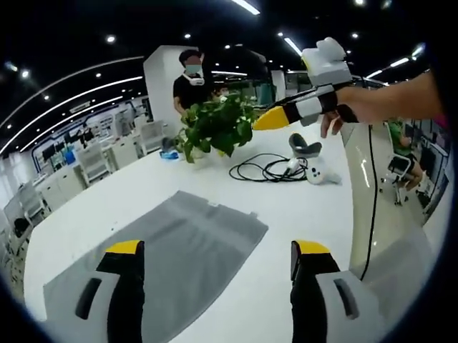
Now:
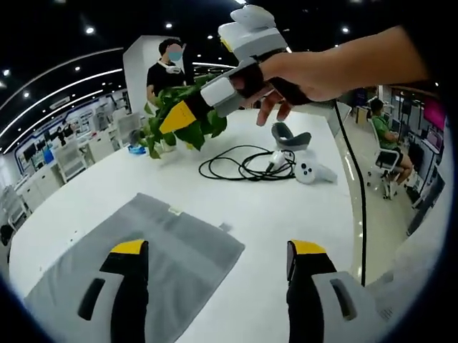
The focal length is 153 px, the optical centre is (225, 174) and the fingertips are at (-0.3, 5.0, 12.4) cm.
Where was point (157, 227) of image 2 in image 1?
[199, 215]
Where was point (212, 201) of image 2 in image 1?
[242, 196]
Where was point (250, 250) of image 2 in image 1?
[272, 230]
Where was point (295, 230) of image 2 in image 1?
[305, 221]
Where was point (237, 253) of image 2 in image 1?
[263, 231]
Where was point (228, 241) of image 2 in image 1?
[256, 224]
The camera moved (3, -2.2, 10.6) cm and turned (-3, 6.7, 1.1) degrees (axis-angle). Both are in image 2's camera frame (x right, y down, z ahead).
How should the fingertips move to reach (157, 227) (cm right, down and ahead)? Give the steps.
Same point in image 1: (199, 215)
Lens distortion: too large to triangulate
Depth by eye ≈ 29.5 cm
Right of the camera ≈ -14.7 cm
Down from the camera ≈ 11.5 cm
From the fingertips = (right, down, depth) - fingertips = (-14.7, 11.5, 29.5) - (-0.3, 5.0, 12.4) = (-14.4, 6.5, 17.1) cm
Is that point where the fingertips would close? no
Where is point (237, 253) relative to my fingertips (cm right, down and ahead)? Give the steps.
Same point in image 1: (263, 231)
Lens distortion: too large to triangulate
Depth by eye ≈ 23.7 cm
Right of the camera ≈ 2.2 cm
Down from the camera ≈ 13.5 cm
From the fingertips = (right, down, depth) - fingertips = (2.2, 13.5, 23.7) - (-0.3, 5.0, 12.4) = (2.5, 8.5, 11.3) cm
Is that point where the fingertips would close? no
